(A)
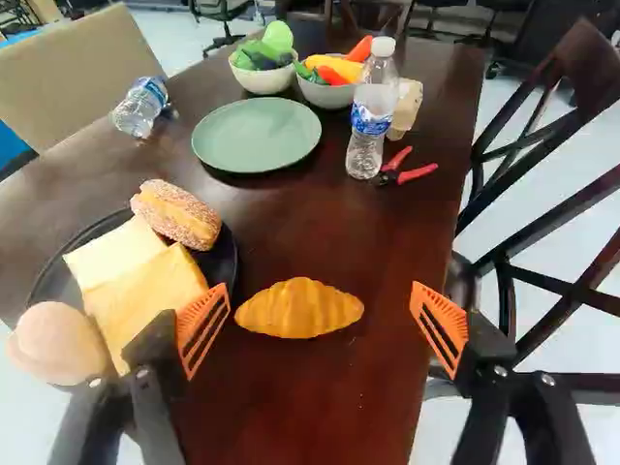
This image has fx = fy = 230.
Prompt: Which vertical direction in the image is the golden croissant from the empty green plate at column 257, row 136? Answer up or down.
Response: down

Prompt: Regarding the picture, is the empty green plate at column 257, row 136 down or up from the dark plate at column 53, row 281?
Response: up

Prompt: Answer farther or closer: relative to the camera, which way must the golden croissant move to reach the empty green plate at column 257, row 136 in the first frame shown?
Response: farther

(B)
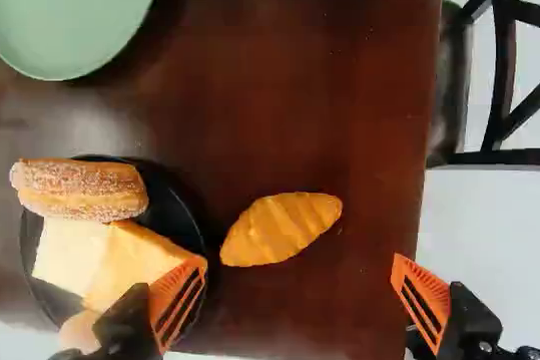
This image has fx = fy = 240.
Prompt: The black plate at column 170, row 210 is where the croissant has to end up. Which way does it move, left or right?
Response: left

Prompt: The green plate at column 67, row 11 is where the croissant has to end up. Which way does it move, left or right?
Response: left

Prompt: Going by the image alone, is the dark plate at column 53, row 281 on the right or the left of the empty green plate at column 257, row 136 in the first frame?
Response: left

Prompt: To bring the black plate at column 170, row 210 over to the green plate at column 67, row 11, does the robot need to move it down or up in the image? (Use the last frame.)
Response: up

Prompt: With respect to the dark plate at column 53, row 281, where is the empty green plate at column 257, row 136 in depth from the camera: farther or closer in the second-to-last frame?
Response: farther

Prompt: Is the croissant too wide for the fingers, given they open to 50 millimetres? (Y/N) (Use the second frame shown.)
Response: Y

